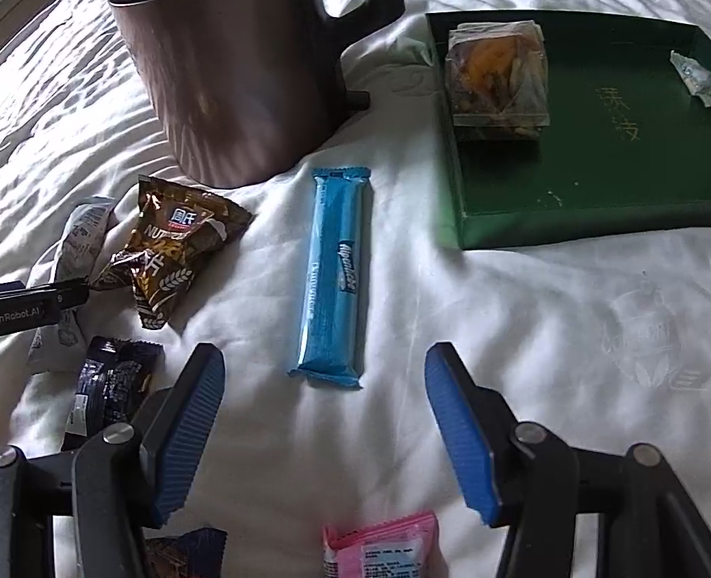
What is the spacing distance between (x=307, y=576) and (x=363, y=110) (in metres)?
0.309

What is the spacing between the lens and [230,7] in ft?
0.605

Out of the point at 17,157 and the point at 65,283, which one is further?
the point at 17,157

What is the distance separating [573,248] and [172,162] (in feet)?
0.999

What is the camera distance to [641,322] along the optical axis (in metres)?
0.183

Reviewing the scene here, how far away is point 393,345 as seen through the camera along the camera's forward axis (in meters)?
0.210

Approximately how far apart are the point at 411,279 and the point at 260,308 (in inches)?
3.27

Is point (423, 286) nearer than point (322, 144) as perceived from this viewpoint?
Yes

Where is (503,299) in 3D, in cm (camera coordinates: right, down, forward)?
(7.5, 0.7, 20.5)

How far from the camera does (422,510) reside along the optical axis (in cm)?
17.4

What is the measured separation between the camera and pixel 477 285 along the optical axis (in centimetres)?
21.2

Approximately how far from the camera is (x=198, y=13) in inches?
7.09

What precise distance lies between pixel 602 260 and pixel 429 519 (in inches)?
6.25

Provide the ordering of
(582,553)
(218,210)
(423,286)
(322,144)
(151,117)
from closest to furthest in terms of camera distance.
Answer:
(582,553) → (423,286) → (218,210) → (322,144) → (151,117)

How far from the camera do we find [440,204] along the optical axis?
0.239 meters

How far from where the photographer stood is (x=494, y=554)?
0.506ft

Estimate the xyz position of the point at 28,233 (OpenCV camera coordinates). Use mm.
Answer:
(-283, -40, 284)

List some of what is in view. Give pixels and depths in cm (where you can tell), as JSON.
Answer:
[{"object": "dark packet", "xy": [111, 386], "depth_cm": 20.4}, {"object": "clear-wrapped snack", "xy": [498, 77]}, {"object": "small wrapper", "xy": [704, 80]}, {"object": "green tray", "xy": [679, 166], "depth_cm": 22.7}, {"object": "blue bar", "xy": [333, 277], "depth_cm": 22.6}]
